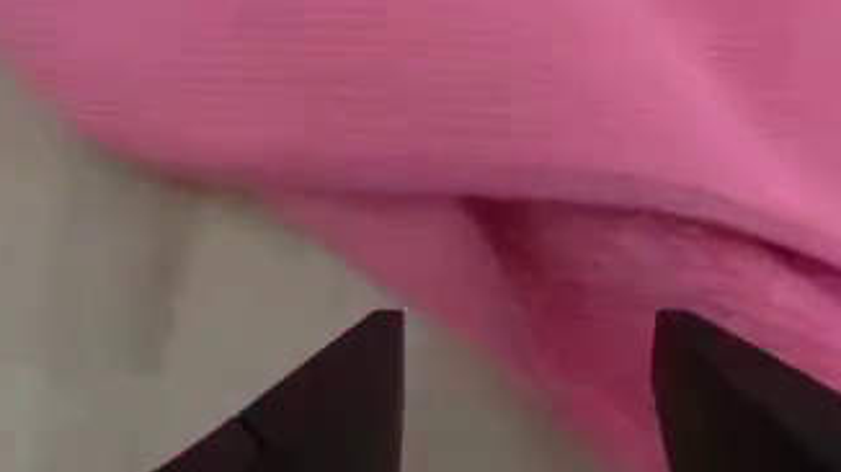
How far should the end effector advance along its axis to be level with the narrow pink towel at pixel column 764, row 27? In cm, please. Return JSON. Answer: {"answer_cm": 4.7}
The gripper must shift which way to line up with the narrow pink towel at pixel column 764, row 27, left or right? Return JSON. Answer: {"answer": "right"}
up or down, gripper frame, gripper line to the narrow pink towel at pixel column 764, row 27, how far
In cm, please. Return JSON. Use signs: + is up. Answer: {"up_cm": 3.3}
